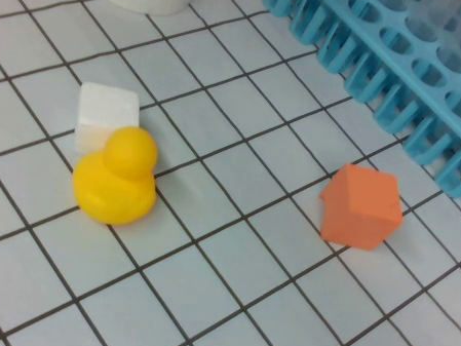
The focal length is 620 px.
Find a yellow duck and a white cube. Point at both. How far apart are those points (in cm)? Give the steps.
Yellow duck: pixel (116, 180), depth ≈ 33.4 cm
White cube: pixel (107, 111), depth ≈ 35.3 cm
Difference in the image plane ≈ 4.2 cm
Depth difference = 35.3 − 33.4 = 1.9 cm
Total distance = √(difference in the image plane² + depth difference²) = √(4.2² + 1.9²) = 4.6 cm
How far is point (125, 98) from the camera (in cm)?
36.2
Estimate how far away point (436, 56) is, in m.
0.441
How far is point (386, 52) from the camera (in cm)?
42.5
